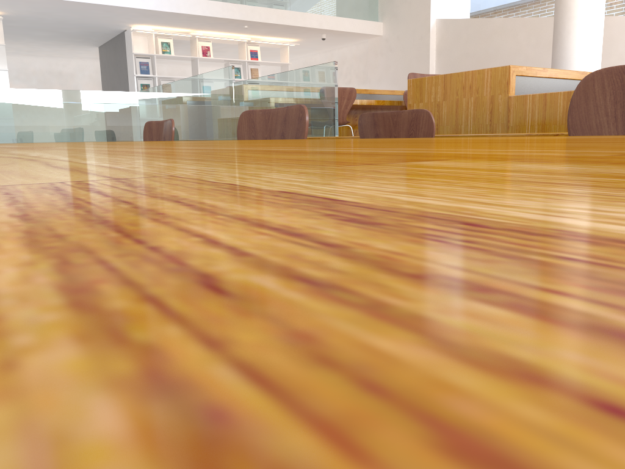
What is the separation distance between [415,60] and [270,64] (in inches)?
105

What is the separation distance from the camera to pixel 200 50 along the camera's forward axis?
9.06 m

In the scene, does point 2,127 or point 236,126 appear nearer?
point 2,127

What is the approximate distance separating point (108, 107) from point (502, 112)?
2.07 meters

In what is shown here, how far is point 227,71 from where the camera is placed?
5.06 m

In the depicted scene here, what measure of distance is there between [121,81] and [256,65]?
235 centimetres

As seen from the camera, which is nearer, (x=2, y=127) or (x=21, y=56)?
(x=2, y=127)

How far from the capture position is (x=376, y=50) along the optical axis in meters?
9.73

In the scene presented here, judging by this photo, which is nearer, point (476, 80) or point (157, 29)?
point (476, 80)

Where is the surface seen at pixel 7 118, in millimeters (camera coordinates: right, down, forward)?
(-1430, -542, 2538)

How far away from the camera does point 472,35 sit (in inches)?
319

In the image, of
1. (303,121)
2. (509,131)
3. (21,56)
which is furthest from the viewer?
(21,56)

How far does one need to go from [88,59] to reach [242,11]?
5.28 meters

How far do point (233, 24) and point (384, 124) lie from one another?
719 cm

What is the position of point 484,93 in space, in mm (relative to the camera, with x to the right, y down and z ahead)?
(936, -767, 2939)

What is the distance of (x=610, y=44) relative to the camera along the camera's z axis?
6473mm

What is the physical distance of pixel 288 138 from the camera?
4.71ft

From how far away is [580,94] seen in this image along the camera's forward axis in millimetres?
725

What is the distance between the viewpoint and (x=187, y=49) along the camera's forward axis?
1066 cm

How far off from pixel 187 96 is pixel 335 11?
4.20 m

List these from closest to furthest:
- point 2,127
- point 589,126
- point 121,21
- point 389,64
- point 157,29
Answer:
point 589,126 → point 2,127 → point 121,21 → point 157,29 → point 389,64

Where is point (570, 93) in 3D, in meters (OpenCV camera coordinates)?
(1.21, -0.66, 2.53)

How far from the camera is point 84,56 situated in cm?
1125
